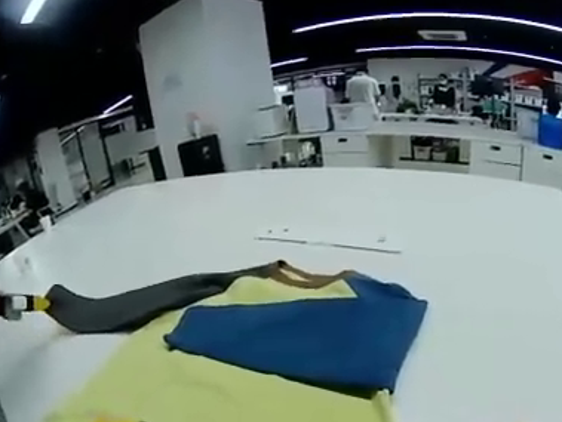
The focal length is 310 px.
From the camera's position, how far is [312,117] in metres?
2.60

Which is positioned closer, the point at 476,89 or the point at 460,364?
the point at 460,364

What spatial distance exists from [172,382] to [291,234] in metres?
0.38

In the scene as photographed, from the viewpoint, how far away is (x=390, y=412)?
0.705 feet

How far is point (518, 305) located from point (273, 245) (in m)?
0.43

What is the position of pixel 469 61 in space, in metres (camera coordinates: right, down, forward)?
(3.293, -3.029, 4.610)

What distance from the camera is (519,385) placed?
0.20 meters

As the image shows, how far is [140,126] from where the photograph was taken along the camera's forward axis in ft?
11.97

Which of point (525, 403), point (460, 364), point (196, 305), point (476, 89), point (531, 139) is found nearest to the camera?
point (525, 403)

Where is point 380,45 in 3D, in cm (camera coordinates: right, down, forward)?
(177.7, -334.0, 528.5)

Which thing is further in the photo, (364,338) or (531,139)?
(531,139)

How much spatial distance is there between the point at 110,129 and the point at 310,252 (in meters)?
5.85

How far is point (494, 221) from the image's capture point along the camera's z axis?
0.55m

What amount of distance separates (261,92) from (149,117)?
1388 millimetres

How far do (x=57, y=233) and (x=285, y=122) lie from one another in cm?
218.0

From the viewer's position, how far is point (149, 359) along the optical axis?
1.095ft

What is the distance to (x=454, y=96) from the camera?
472.3 cm

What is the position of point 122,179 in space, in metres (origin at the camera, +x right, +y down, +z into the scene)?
(-2.869, -0.701, 5.210)

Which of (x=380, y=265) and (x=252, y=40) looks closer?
(x=380, y=265)

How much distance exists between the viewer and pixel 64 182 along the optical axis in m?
4.82

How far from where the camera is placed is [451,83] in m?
4.73

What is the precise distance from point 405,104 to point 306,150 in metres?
2.97

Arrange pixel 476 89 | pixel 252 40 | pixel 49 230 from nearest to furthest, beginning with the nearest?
pixel 49 230 < pixel 252 40 < pixel 476 89
